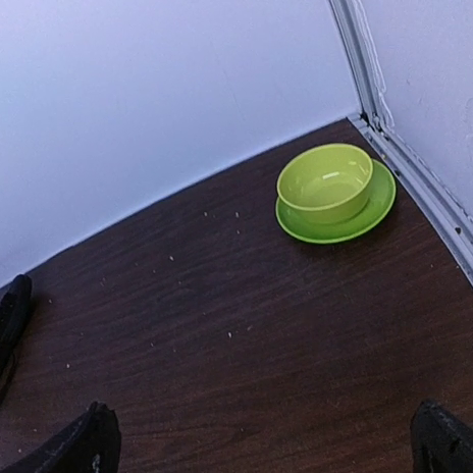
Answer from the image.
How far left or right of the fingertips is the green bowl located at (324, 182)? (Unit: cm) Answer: Estimate: 8.1 centimeters right.
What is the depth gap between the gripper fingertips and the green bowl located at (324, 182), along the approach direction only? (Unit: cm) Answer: Around 35.8 centimeters forward.
